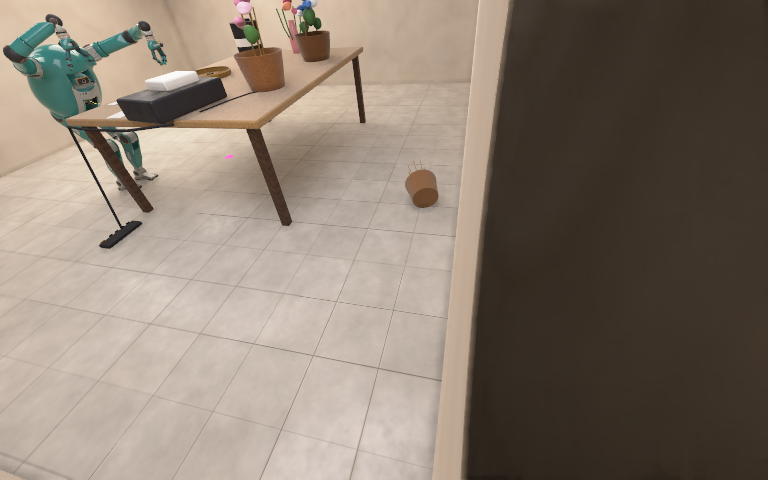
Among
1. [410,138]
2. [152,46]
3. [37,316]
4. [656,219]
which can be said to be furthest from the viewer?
[410,138]

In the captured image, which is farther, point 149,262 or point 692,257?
point 149,262

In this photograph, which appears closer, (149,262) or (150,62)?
(149,262)

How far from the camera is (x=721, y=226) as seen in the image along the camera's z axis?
97mm

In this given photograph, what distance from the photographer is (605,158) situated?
0.181 meters

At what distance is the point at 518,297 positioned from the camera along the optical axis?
373mm

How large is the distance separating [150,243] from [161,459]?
61.26 inches

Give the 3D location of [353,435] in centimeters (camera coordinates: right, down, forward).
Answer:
(-11.8, 75.5, 118.3)

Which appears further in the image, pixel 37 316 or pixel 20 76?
pixel 20 76

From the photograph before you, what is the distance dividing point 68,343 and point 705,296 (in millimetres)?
2378

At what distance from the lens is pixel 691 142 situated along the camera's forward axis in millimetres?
113

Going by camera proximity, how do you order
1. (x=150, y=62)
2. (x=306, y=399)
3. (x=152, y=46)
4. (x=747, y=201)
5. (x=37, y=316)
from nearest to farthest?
(x=747, y=201), (x=306, y=399), (x=37, y=316), (x=152, y=46), (x=150, y=62)

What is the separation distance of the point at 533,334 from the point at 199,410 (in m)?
1.506

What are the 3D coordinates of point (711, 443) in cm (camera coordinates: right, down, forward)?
(9.9, 6.2, 9.3)

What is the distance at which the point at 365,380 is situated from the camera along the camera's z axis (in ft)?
4.397

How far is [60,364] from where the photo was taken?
1518mm

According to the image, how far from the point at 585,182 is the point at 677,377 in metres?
0.135

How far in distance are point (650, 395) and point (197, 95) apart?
2.382 meters

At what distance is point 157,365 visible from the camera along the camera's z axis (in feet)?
4.832

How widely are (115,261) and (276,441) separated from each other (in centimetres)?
178.8

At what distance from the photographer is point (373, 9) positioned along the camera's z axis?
4.260 m

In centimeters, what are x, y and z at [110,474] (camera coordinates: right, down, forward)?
(-102.5, 87.9, 114.9)

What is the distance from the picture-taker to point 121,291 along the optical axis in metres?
1.866
